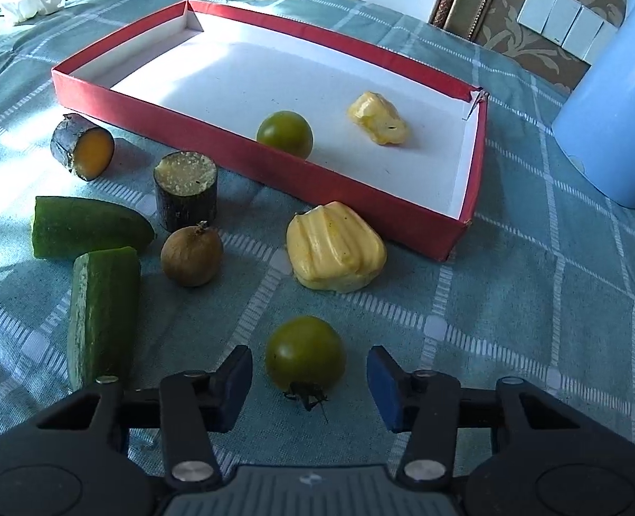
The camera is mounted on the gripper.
In this image, which is closer: the surface at [531, 75] or the surface at [120, 414]?
The surface at [120, 414] is closest.
quick check: the surface at [499, 99] or the surface at [197, 141] closer to cam?
The surface at [197, 141] is the nearer one.
For this image, determine the depth of the surface at [50, 466].
0.048 m or so.
Is the surface at [335, 385] at less than 0.4 m from the camera? Yes or no?
Yes
distance camera the surface at [424, 239]
Around 0.218 m.
Based on this photo, what's the distance between the surface at [531, 75] and the surface at [120, 414]?
The distance is about 0.605 m.
